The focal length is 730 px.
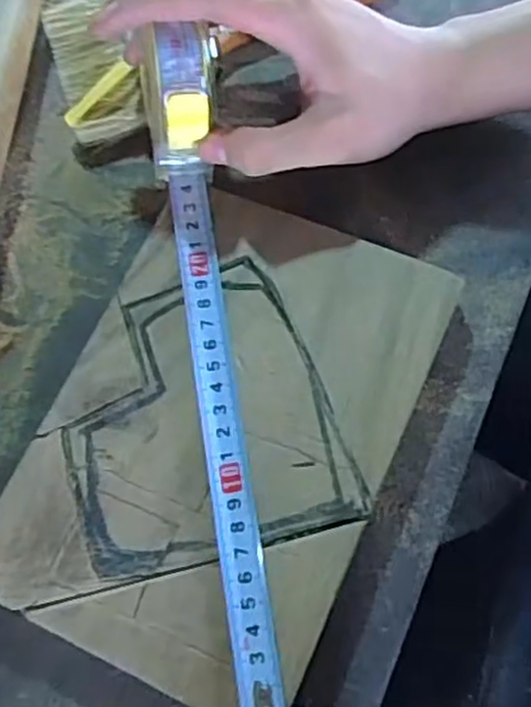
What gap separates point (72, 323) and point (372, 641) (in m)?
0.200

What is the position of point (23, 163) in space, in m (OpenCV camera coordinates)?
(-0.128, -0.101, 0.383)

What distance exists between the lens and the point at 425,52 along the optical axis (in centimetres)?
32.9

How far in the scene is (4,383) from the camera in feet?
1.146

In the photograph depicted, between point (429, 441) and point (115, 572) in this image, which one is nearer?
point (115, 572)

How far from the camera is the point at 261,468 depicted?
312 mm

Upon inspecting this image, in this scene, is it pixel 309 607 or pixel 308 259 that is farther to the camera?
pixel 308 259

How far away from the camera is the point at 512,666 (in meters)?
0.352

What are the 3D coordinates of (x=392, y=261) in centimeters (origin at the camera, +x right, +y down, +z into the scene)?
(5.9, -4.3, 33.8)

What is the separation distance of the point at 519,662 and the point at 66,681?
207mm

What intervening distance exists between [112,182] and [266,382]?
142mm

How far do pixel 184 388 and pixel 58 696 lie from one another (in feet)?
0.453

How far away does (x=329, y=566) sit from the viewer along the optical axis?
30.1 centimetres

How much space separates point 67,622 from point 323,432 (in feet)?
0.423

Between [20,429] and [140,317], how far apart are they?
0.078m

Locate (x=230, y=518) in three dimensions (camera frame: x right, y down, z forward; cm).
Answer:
(-1.4, 6.8, 30.6)

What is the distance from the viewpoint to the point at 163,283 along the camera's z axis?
0.337 meters

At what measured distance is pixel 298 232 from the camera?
1.122 ft

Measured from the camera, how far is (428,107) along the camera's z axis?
0.338m

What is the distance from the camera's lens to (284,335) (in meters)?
0.327
